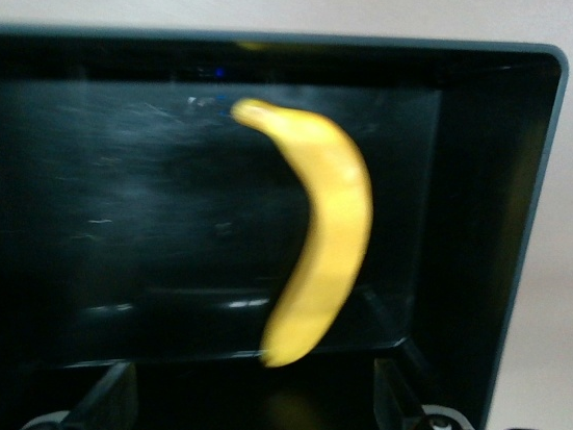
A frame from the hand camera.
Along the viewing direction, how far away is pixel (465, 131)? 25.6 cm.
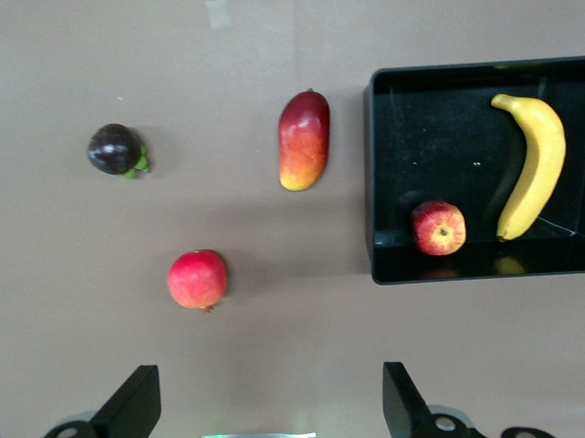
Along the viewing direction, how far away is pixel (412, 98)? 48.2 cm.
